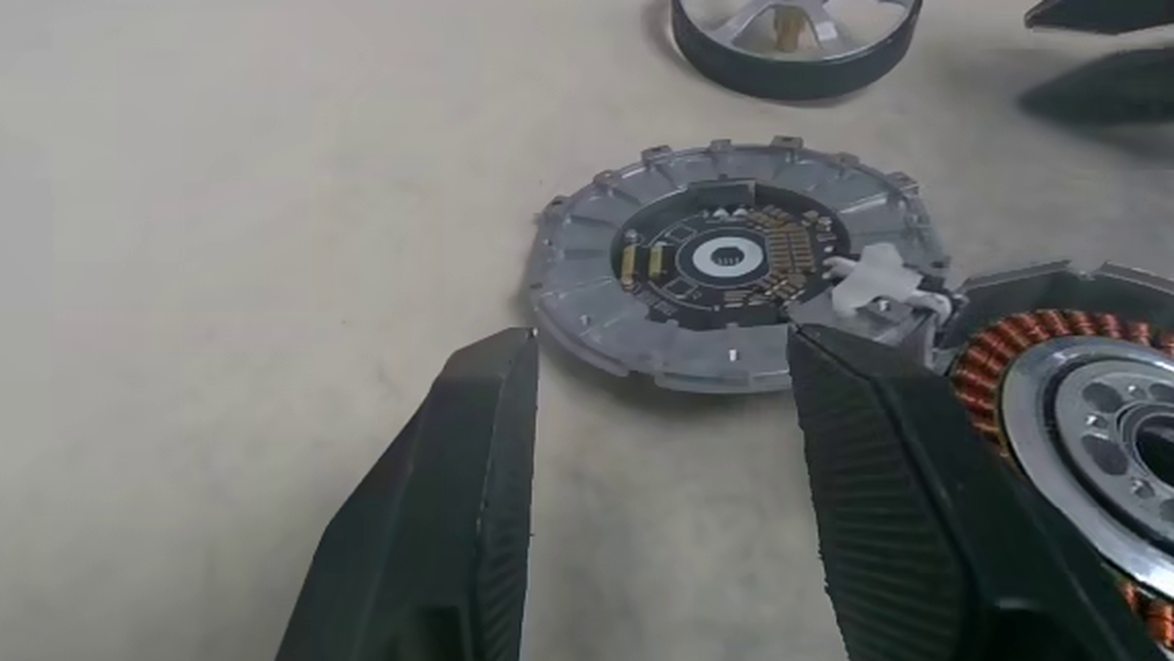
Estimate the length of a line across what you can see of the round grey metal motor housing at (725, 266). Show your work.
Physical span ≈ 7.9 cm
Endpoints: (530, 274), (945, 258)
Span in the image = sqrt((945 - 530)^2 + (274 - 258)^2) = 415 px
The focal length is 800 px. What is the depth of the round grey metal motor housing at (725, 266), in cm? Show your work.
Distance from the camera = focal length * physical span / span in the image = 800 * 7.9 / 415 = 15.2 cm
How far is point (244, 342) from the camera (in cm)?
15.8
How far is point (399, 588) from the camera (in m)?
0.060
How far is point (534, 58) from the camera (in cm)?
25.5
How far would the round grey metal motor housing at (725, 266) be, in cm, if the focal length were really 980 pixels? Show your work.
Distance from the camera = focal length * physical span / span in the image = 980 * 7.9 / 415 = 18.7 cm
